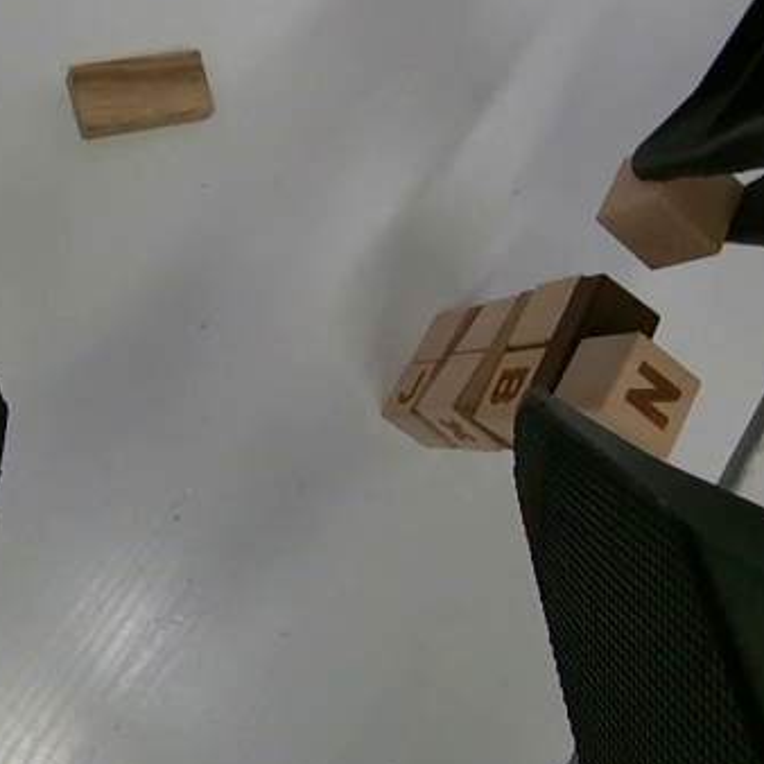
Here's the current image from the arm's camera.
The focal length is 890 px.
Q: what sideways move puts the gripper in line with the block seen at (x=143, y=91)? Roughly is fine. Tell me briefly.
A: Should be 6 centimeters to the left.
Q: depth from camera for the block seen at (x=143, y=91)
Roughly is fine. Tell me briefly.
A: The camera is 39 centimeters from the block seen at (x=143, y=91).
